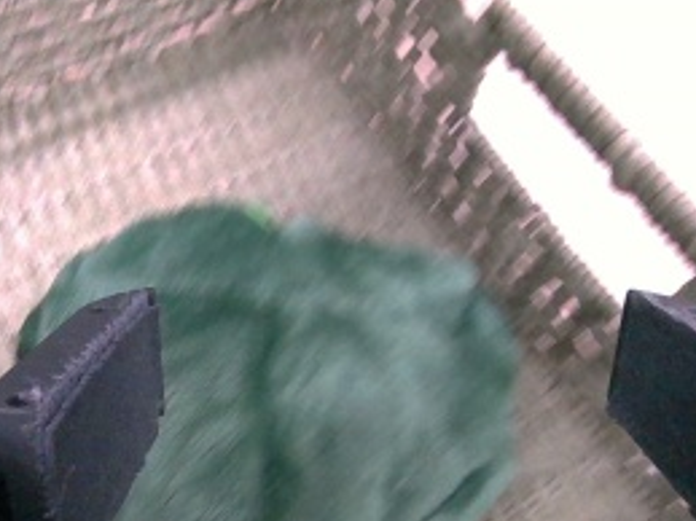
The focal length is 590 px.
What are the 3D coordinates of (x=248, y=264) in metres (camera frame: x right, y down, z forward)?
(-0.034, 0.002, 0.201)

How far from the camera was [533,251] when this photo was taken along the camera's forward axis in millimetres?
199

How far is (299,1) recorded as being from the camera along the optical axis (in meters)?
0.28

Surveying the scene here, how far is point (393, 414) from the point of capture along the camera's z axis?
17.8 cm

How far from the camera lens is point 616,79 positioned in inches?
11.73

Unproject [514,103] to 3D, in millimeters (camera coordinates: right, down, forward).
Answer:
(81, -76, 289)

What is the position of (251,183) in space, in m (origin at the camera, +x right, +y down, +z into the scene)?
(-0.043, -0.033, 0.258)

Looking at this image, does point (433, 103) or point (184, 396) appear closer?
point (184, 396)

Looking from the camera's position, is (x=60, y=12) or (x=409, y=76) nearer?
(x=409, y=76)

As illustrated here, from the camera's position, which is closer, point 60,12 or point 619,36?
point 60,12

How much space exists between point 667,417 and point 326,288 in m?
0.12

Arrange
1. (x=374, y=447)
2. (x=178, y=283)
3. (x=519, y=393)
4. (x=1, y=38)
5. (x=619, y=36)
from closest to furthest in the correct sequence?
(x=374, y=447), (x=178, y=283), (x=519, y=393), (x=1, y=38), (x=619, y=36)

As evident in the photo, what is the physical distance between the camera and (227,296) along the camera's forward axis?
0.646ft

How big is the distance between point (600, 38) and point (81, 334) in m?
0.31

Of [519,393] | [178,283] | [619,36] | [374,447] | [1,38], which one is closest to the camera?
[374,447]

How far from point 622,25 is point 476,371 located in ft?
0.76

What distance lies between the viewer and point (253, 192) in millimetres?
256

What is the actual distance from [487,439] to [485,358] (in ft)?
0.08

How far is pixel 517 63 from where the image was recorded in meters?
0.15

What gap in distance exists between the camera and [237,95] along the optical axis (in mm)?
278

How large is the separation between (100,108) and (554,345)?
22.5 cm

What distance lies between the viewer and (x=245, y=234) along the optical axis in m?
0.20

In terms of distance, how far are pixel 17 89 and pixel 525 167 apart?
0.24 meters
